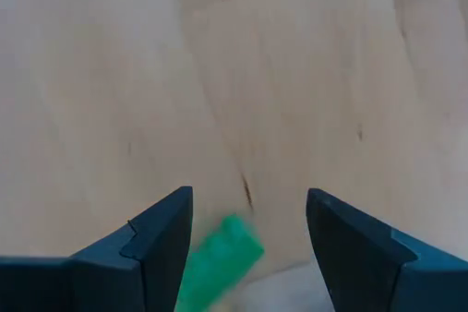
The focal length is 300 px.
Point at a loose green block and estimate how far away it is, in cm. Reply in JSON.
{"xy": [222, 256], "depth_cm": 20.2}
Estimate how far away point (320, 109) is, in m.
0.22
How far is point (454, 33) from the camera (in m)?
0.23
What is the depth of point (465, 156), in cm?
23.8
